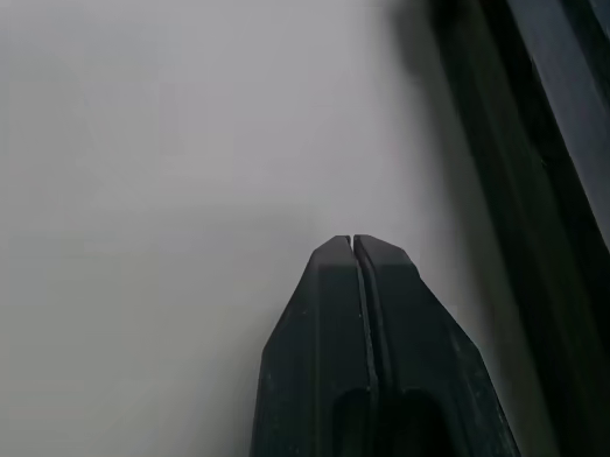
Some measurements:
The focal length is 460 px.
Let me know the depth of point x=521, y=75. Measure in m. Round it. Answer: Approx. 0.10 meters
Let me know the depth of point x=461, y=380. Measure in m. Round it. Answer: Approx. 0.06 meters
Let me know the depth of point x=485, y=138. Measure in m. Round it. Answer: Approx. 0.11 meters
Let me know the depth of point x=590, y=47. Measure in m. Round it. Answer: Approx. 0.10 meters
